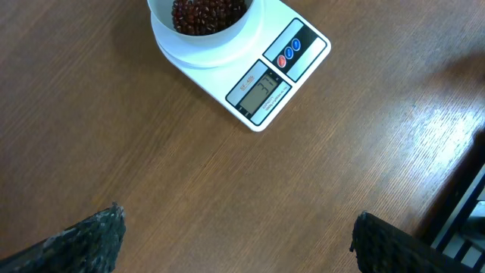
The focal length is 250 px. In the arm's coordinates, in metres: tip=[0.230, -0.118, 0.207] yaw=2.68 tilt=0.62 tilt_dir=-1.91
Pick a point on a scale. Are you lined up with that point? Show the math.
Scale: pixel (251, 68)
Going straight down, the gripper lands at: (257, 192)
Offset right in the picture ≈ -0.006 m
Offset up in the picture ≈ 0.154 m
Picture right, in the arm's axes = (cos(yaw), sin(yaw)) = (cos(2.68), sin(2.68)) = (-0.895, 0.445)
Picture up, in the arm's axes = (-sin(yaw), cos(yaw)) = (-0.445, -0.895)
Move = offset right × picture right + offset up × picture up = -0.006 × (-0.895, 0.445) + 0.154 × (-0.445, -0.895) = (-0.063, -0.141) m
Goal = tip + move = (0.230, -0.118) + (-0.063, -0.141) = (0.167, -0.259) m
Distance to move = √((-0.063)² + (-0.141)²) = 0.154 m
Lined up (within 0.02 m)? 0.154 ≥ 0.02, so no
